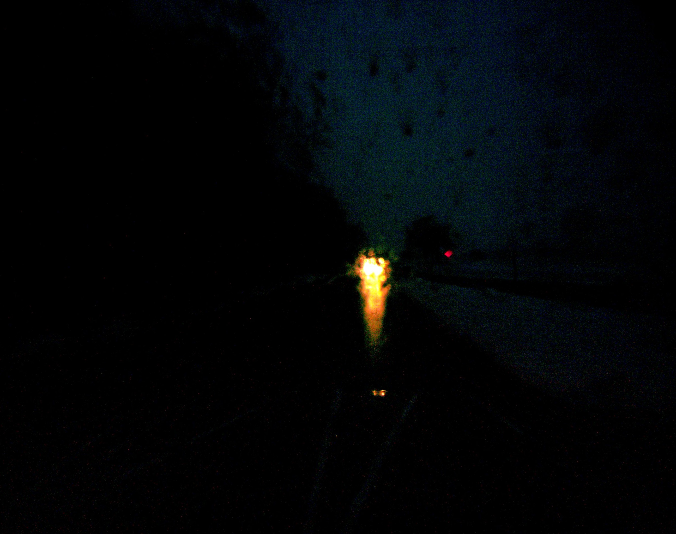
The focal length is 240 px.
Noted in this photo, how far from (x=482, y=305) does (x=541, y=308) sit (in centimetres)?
145

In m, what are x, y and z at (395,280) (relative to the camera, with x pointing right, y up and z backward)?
(5.03, -1.02, -21.36)

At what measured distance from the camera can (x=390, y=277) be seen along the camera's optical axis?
26663mm

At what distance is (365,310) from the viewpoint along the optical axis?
890cm

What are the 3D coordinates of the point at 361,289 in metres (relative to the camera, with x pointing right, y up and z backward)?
(1.48, -1.32, -15.88)

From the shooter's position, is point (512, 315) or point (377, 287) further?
point (377, 287)

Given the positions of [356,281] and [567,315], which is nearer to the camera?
[567,315]

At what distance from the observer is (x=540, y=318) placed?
574 centimetres

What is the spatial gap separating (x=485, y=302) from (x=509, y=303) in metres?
0.68

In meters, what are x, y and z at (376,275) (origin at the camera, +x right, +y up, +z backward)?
(4.77, -0.72, -30.58)

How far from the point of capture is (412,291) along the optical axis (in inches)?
492

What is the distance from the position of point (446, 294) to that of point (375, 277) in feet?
56.4

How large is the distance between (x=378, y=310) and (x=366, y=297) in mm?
3334

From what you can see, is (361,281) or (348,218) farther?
(348,218)

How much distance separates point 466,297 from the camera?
30.3 feet

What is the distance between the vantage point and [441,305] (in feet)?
26.6

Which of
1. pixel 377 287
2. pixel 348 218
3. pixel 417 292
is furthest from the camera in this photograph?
pixel 348 218

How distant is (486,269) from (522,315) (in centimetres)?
2257

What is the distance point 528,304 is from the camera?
7478 mm

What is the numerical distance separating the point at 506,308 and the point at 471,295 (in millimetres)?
3031

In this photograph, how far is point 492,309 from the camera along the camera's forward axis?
23.3 feet

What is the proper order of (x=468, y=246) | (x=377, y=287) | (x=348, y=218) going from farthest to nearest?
(x=348, y=218) > (x=468, y=246) > (x=377, y=287)

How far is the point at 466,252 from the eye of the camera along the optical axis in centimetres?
2566
